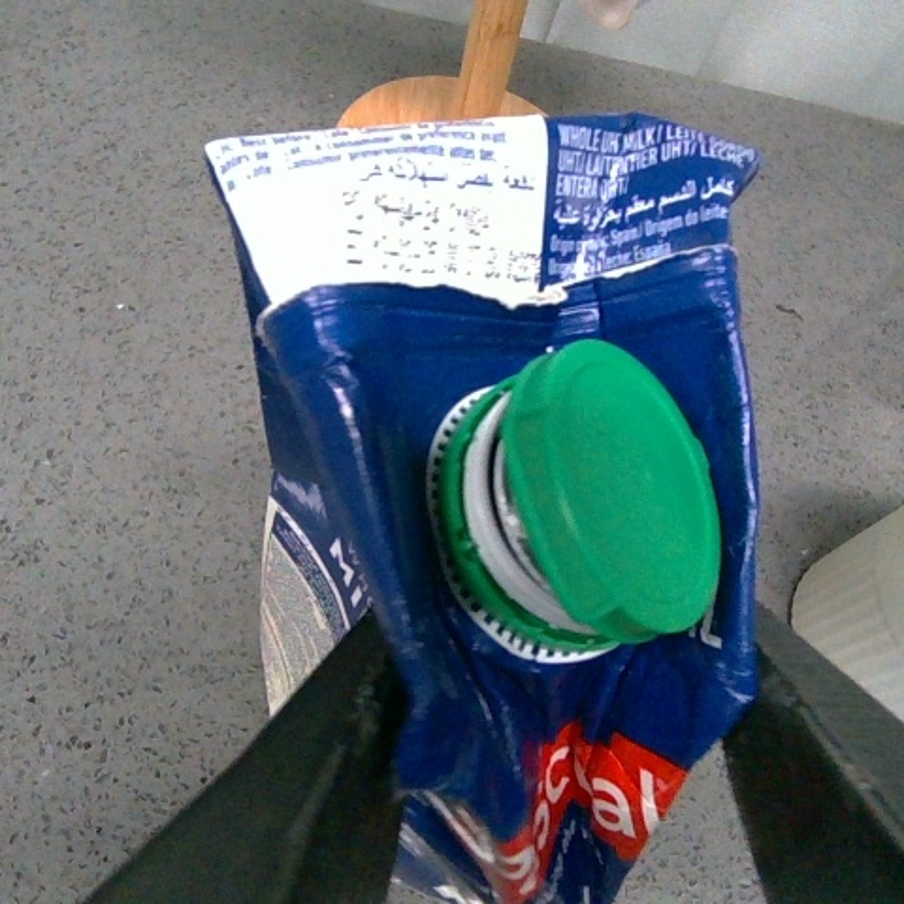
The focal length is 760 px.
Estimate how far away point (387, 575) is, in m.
0.072
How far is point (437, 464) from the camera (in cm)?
7.6
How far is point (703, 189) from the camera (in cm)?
8.6
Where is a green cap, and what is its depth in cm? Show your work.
Pixel: (609, 490)
Edge pixels: (567, 349), (661, 633)
Size in the image = √((661 - 567)² + (633 - 349)²) = 299 px
Actual size ≈ 2.8 cm
Distance = focal length · actual size / size in the image = 760 · 2.8 / 299 = 7.1 cm
